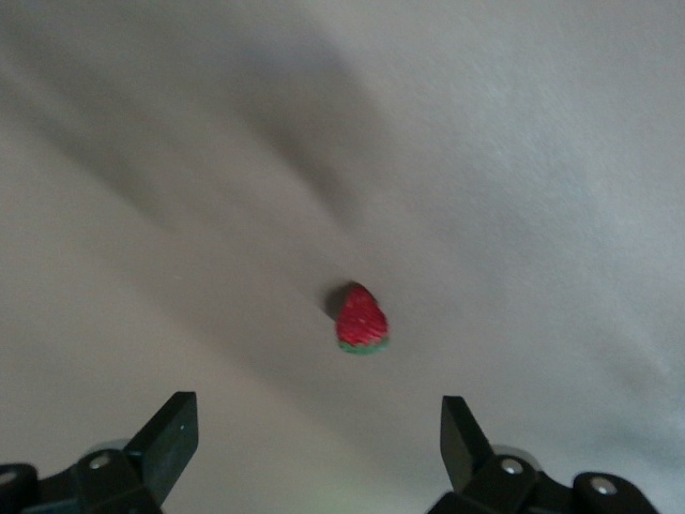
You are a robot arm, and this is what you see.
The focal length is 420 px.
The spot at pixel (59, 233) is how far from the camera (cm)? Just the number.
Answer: 22.1
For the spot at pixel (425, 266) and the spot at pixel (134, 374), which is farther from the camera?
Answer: spot at pixel (134, 374)
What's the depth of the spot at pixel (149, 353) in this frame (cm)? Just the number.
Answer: 27.8
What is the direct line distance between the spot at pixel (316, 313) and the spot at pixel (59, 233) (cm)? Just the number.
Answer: 14.7
